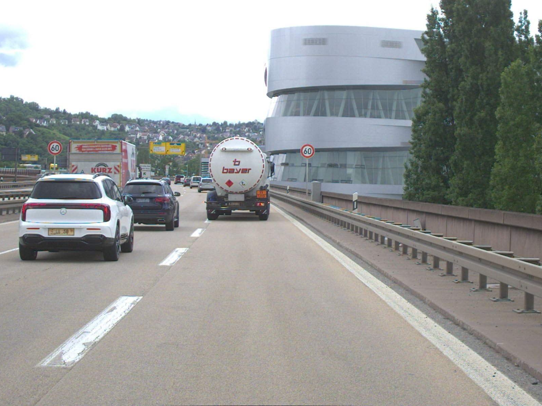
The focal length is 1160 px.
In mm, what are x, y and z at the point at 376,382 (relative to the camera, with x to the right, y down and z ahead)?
(816, 1379, 8973)

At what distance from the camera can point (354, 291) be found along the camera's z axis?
54.6ft

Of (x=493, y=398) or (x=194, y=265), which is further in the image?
(x=194, y=265)

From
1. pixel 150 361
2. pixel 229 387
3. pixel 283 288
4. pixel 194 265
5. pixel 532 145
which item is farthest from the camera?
pixel 532 145

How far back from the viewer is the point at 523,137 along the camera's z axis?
6085 centimetres

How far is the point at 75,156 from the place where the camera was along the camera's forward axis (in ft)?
180

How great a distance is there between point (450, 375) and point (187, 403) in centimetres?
238

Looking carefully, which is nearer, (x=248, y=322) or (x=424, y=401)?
(x=424, y=401)

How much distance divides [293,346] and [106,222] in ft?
33.7

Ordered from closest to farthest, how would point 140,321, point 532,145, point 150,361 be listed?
point 150,361 → point 140,321 → point 532,145

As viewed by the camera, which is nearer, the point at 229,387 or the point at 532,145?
the point at 229,387

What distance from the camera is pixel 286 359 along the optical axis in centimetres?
1016

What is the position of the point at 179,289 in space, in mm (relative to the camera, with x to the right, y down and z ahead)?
(-1314, 1236, 16707)

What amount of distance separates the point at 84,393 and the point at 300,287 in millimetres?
9018

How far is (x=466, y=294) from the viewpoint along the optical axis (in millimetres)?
15787

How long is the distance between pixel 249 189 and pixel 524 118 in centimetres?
2068

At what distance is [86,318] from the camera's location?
13.0 m

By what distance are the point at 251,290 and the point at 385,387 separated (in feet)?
26.1

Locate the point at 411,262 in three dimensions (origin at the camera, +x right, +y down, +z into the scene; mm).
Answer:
(2652, 1115, 22004)

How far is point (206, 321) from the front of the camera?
12.9m

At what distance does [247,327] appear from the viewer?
1243 centimetres

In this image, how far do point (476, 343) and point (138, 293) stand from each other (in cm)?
605

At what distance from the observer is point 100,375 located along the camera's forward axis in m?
9.16
